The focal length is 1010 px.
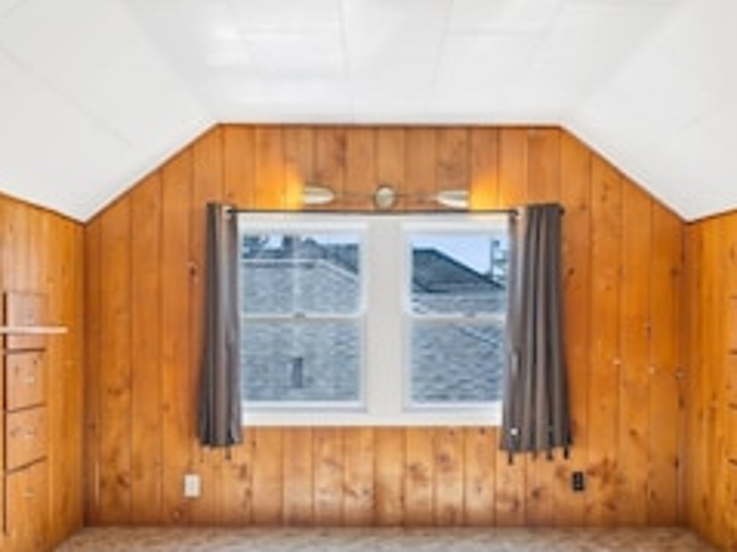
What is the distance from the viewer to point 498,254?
5.95 m

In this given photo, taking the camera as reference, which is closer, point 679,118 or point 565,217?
point 679,118

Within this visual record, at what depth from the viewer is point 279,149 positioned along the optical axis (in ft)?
19.0

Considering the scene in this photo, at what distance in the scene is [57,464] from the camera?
5.31m

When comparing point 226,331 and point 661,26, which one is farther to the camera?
point 226,331

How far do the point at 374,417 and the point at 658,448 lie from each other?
1633 millimetres

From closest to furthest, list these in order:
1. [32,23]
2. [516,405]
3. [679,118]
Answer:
[32,23]
[679,118]
[516,405]

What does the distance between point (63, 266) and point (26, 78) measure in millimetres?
1861

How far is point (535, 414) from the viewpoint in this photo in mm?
5541

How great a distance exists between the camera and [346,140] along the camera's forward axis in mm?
5816

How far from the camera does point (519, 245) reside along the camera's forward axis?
5.68 metres

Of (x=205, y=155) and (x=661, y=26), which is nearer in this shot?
(x=661, y=26)

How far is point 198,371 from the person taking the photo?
568 centimetres

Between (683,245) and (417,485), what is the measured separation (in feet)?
6.76

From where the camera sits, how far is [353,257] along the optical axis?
5.97 meters

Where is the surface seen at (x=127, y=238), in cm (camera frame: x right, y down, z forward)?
(-137, -20, 577)

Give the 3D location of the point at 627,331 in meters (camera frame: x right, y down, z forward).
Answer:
(1.48, 0.33, 5.72)

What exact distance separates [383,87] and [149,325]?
6.40 feet

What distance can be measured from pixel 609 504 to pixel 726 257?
1.54 m

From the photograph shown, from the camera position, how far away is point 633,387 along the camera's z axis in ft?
18.7

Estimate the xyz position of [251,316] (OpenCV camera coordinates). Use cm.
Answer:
(-69, 25, 597)

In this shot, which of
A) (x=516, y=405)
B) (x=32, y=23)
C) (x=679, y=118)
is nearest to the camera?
(x=32, y=23)

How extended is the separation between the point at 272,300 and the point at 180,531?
4.70ft
